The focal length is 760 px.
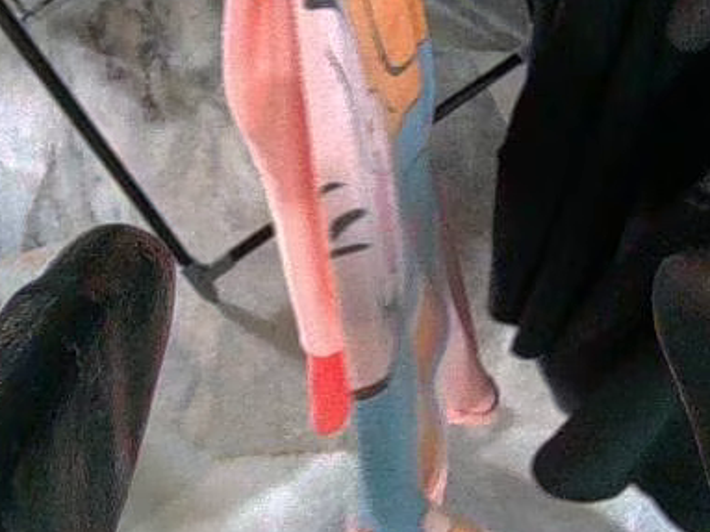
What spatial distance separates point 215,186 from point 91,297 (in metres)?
0.861

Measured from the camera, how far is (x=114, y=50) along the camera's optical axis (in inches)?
40.63

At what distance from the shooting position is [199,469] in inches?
30.74

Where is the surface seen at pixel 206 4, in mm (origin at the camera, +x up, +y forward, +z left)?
(371, 1046, 211)

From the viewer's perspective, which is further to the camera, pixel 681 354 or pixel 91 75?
pixel 91 75

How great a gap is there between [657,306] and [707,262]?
0.045 feet

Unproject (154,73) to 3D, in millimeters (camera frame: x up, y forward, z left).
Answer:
(261, 1006, 272)

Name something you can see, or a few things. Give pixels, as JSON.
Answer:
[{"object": "pink shirt", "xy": [349, 158]}]

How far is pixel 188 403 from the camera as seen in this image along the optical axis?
31.97 inches

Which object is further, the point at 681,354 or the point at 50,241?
the point at 50,241

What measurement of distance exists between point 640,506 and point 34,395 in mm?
751

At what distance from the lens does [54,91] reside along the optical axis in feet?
2.209

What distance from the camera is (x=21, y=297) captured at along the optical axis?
0.244ft

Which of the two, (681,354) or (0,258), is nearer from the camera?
(681,354)

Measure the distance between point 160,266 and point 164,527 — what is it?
29.04 inches

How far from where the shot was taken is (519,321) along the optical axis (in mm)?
505

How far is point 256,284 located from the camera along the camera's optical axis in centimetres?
85.7

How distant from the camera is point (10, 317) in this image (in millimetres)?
70
